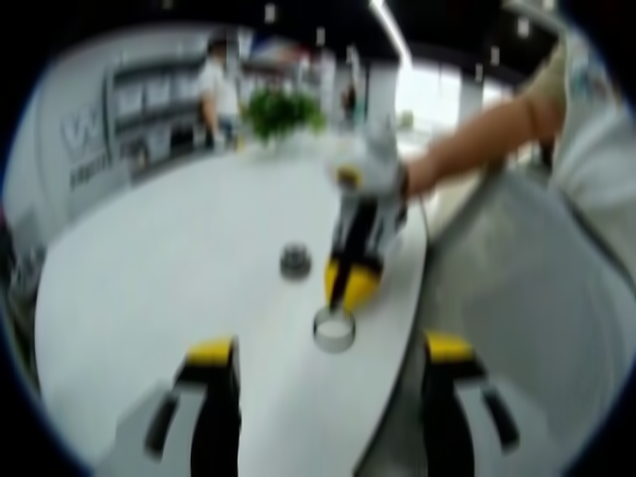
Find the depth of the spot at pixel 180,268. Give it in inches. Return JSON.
{"estimate_in": 10.8}

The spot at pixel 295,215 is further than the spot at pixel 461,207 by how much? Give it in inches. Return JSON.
{"estimate_in": 4.5}

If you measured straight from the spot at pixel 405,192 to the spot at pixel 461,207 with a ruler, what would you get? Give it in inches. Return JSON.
{"estimate_in": 5.9}

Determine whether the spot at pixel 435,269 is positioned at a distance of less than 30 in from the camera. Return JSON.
{"estimate": true}

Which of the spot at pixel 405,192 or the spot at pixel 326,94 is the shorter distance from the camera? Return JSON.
{"estimate": "spot at pixel 405,192"}

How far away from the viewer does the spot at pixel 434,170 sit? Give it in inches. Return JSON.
{"estimate_in": 9.5}

